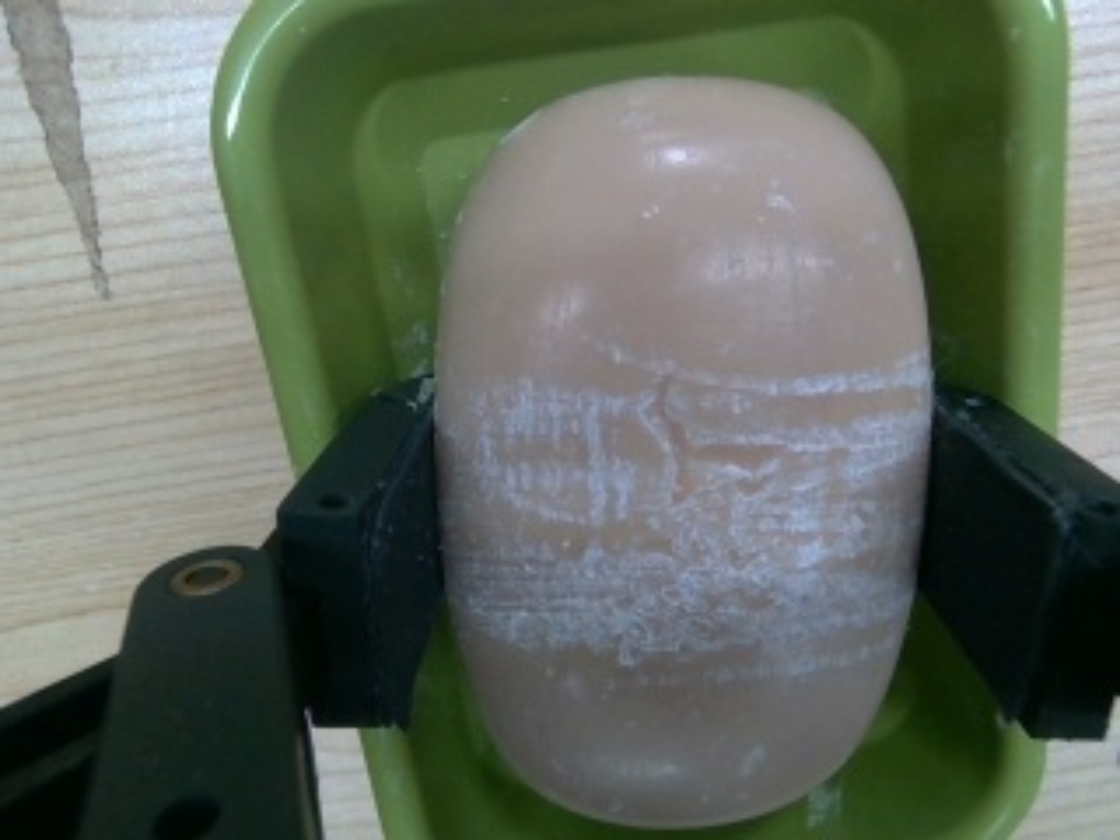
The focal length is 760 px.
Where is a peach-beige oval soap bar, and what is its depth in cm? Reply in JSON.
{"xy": [684, 362], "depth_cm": 6.9}
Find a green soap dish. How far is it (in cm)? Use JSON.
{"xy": [372, 89], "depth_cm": 9.7}
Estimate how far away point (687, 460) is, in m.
0.070
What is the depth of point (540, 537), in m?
0.073
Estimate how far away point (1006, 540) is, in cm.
7.1
